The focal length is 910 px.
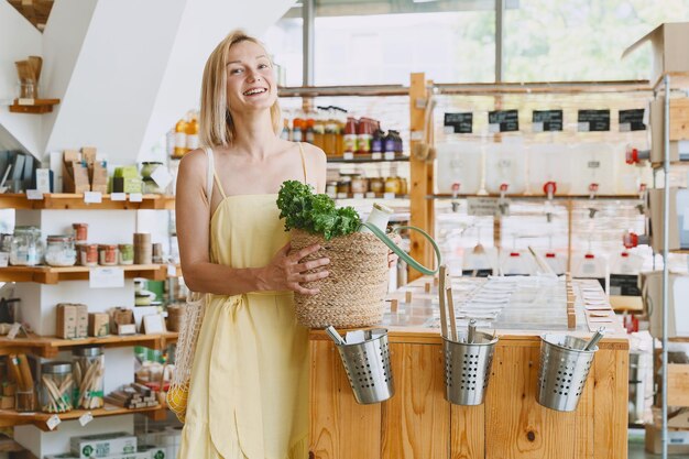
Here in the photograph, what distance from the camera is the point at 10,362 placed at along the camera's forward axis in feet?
14.8

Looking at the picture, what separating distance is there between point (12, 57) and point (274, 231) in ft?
9.70

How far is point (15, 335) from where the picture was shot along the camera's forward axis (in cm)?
457

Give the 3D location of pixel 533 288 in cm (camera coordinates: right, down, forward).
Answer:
(67, 21, 322)

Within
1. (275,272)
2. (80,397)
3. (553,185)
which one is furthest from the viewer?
(553,185)

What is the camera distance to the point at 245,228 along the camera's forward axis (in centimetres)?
213

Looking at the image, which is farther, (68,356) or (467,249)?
(467,249)

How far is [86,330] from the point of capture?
4.52 meters

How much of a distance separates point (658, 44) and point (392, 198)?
2.03 metres

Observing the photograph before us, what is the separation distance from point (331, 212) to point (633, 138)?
4.17 metres

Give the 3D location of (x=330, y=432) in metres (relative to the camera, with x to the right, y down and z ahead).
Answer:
(-0.03, 0.47, 2.09)

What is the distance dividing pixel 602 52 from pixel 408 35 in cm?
142

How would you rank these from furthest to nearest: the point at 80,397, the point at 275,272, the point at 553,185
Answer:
1. the point at 553,185
2. the point at 80,397
3. the point at 275,272

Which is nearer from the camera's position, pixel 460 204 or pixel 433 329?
pixel 433 329

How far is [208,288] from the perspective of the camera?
214cm

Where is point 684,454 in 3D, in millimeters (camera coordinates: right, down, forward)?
(1975, 1306, 5297)

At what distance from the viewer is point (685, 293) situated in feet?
15.1

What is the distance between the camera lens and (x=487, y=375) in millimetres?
1911

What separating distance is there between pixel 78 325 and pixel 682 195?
302cm

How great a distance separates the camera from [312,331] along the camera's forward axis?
209cm

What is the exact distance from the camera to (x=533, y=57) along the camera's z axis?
21.6 feet

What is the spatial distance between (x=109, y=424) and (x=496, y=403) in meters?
3.21

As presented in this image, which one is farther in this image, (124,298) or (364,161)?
(364,161)
